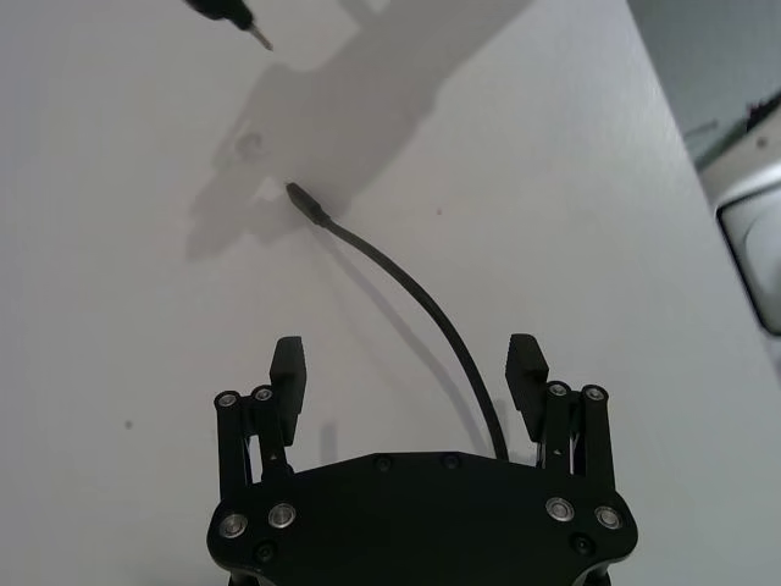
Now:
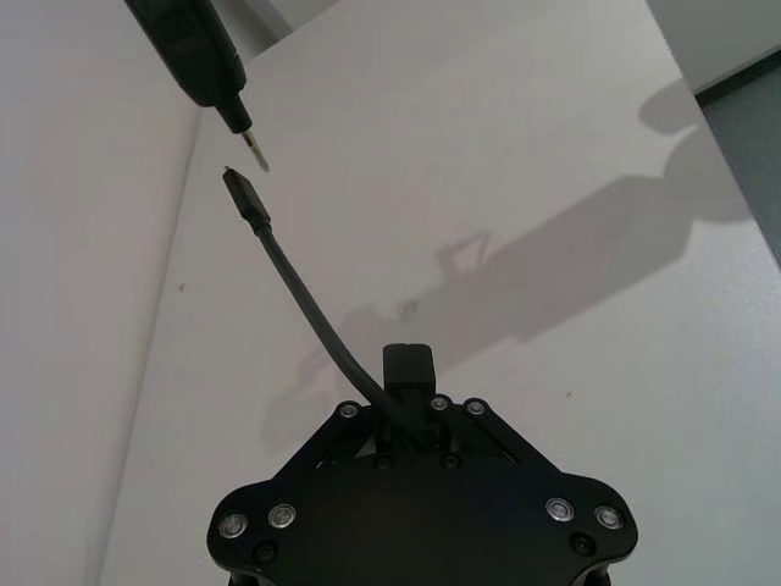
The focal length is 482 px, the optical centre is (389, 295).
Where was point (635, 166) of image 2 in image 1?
out of view
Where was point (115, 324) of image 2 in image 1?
out of view
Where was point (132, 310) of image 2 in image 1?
out of view
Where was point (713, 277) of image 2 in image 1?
[579, 97]
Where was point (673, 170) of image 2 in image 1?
out of view
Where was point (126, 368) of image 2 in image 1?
out of view
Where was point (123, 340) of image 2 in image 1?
out of view
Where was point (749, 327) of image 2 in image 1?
[608, 146]
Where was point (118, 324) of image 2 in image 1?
out of view
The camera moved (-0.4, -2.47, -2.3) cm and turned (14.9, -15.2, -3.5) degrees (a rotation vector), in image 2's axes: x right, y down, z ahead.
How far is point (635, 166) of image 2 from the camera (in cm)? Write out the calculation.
In image 1: out of view, so can't triangulate
Depth by eye ≈ 32.6 cm
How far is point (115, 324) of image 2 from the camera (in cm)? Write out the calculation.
In image 1: out of view, so can't triangulate
Depth by eye ≈ 56.8 cm
